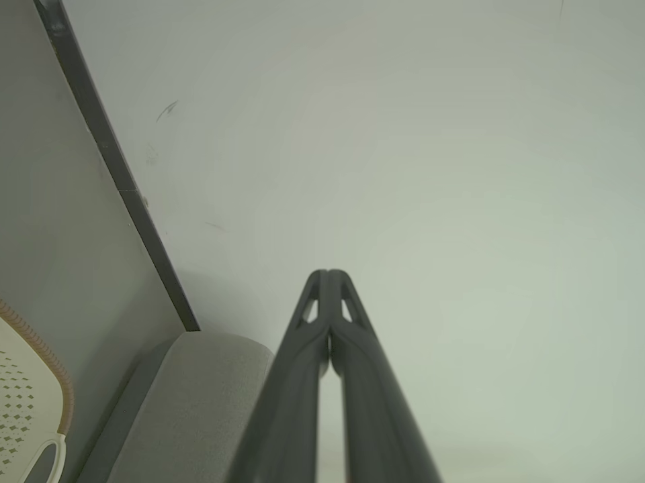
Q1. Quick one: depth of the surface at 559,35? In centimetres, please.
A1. Approximately 34.5cm.

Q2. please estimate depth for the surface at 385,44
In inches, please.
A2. Maybe 14.8in.

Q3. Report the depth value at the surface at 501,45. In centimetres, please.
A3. It's roughly 35.7cm from the lens.

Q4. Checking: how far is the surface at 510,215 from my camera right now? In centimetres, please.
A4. Somewhere near 44.4cm.

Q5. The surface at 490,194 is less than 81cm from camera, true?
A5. Yes

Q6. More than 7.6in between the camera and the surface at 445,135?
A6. Yes

